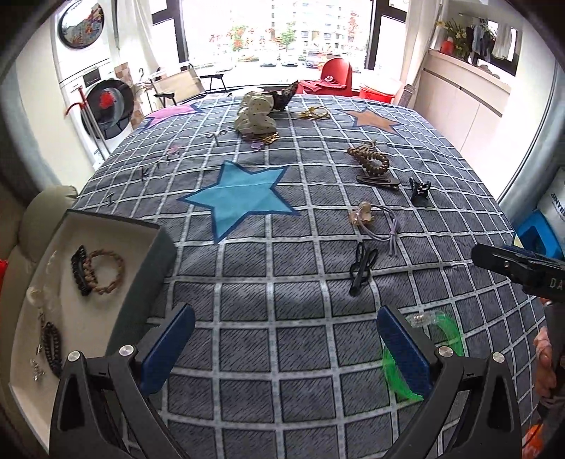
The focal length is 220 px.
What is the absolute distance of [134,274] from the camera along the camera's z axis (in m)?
0.170

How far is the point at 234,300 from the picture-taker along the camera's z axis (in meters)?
0.166

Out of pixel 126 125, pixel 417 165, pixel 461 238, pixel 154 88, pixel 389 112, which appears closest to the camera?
pixel 461 238

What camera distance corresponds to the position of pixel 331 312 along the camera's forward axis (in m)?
0.160

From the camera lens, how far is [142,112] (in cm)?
137.9

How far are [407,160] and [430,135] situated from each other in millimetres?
209

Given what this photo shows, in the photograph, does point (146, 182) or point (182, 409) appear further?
point (146, 182)

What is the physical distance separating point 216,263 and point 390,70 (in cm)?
230.1

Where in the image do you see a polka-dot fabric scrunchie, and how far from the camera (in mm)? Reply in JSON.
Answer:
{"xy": [254, 116], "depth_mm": 298}

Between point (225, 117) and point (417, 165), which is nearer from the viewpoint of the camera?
point (417, 165)

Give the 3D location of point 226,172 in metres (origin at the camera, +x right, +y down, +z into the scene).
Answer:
(-0.074, -0.087, 0.260)

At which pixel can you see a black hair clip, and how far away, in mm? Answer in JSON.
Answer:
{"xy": [361, 266], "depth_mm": 182}

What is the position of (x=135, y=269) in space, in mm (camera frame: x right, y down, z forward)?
(-143, 26, 173)

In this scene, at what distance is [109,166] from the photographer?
0.299m

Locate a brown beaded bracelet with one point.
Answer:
(369, 159)

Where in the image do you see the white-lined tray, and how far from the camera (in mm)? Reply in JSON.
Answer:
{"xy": [106, 225], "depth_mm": 183}

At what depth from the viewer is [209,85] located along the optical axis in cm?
136.6

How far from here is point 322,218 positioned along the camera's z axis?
0.214 meters

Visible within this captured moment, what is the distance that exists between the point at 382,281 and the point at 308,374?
9.9 cm

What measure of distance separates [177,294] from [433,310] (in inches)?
8.89

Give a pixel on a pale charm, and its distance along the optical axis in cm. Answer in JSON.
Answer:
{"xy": [363, 214], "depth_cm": 21.0}

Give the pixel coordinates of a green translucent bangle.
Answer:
(450, 328)

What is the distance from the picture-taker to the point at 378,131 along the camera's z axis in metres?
0.347
